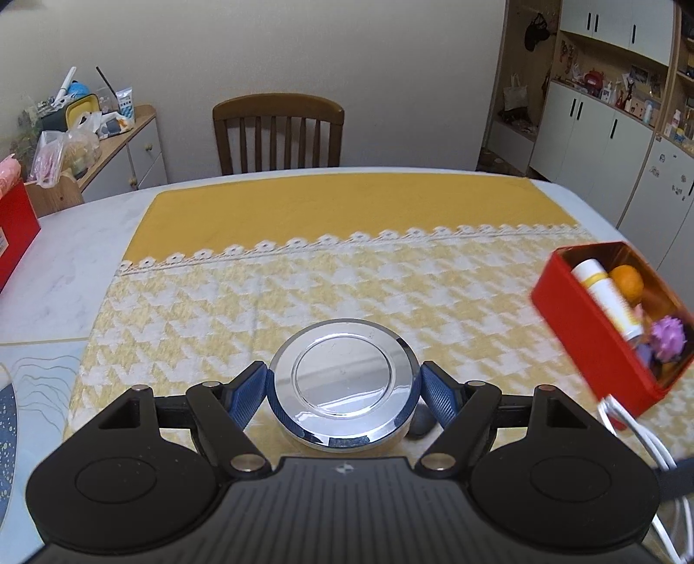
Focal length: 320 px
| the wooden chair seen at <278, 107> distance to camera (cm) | 89.5 |
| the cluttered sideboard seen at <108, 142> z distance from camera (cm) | 62.0 |
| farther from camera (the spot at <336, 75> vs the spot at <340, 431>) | spot at <336, 75> |
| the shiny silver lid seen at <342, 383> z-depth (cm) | 14.2 |
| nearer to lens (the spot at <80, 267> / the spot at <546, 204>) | spot at <80, 267> |
